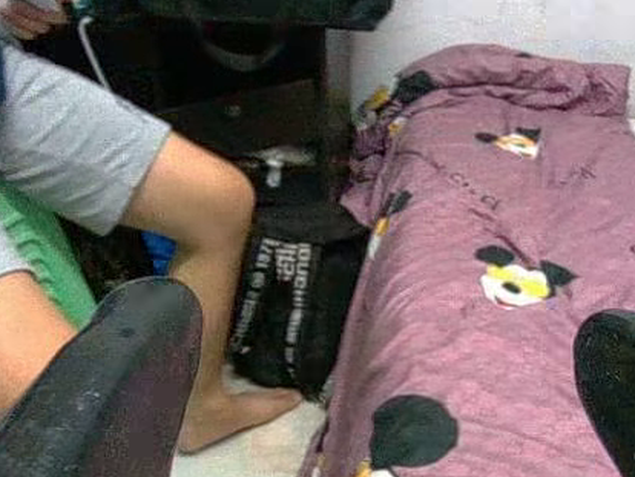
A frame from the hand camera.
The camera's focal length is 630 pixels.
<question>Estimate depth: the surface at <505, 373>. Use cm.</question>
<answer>63.7 centimetres.</answer>
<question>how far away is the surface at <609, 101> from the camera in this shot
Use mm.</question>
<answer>1285 millimetres.</answer>
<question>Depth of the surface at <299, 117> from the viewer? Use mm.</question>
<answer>1153 millimetres.</answer>
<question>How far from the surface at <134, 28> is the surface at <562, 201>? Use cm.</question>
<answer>74.3 centimetres.</answer>
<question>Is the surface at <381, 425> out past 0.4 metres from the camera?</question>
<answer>Yes.</answer>
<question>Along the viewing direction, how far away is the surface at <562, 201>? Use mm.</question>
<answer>975 millimetres.</answer>
